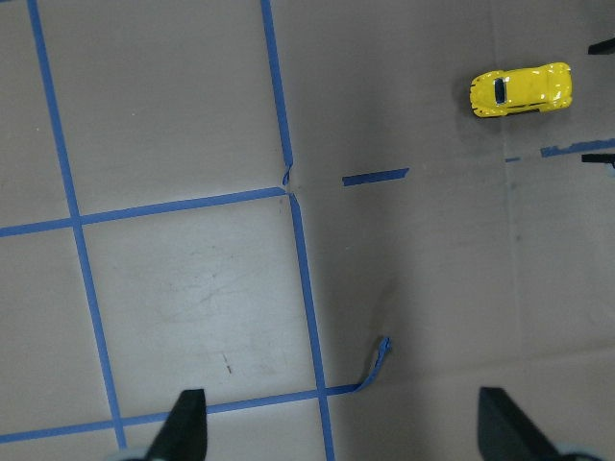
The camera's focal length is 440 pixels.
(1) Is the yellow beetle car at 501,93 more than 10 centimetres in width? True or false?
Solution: false
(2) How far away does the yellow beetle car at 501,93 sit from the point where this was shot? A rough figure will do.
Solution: about 0.45 metres
